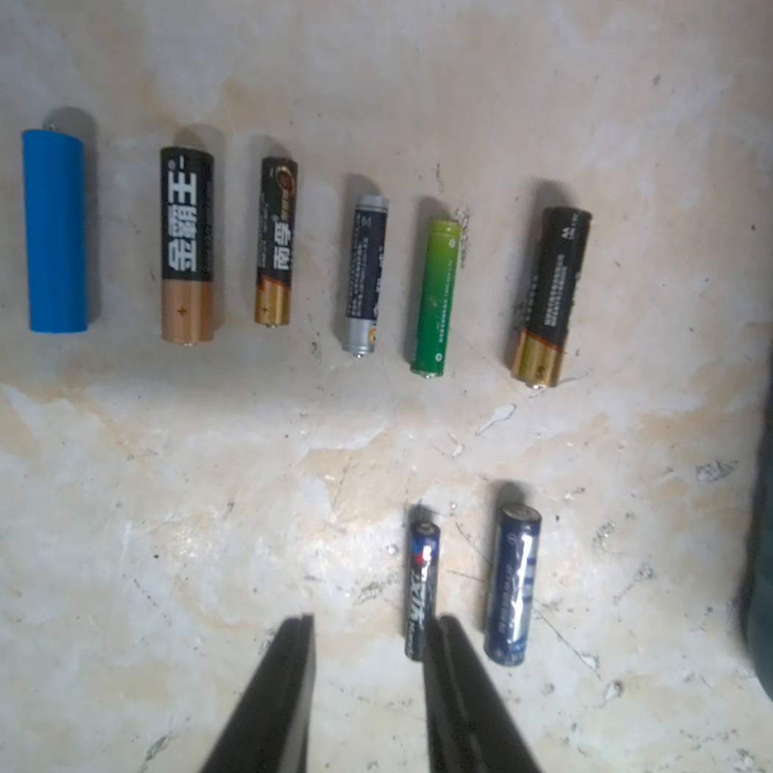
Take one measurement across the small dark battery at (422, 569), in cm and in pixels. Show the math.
True size ≈ 4.7 cm
Opposite edges: (419, 661), (425, 520)
Size in pixels = sqrt((425 - 419)^2 + (661 - 520)^2) = 141 px
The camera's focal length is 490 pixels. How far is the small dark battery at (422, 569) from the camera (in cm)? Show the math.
Depth = focal length * true size / size in pixels = 490 * 4.7 / 141 = 16.3 cm
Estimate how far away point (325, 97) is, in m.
0.141
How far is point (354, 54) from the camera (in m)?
0.140
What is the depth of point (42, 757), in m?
0.164
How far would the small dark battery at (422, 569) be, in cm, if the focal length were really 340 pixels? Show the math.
Depth = focal length * true size / size in pixels = 340 * 4.7 / 141 = 11.3 cm
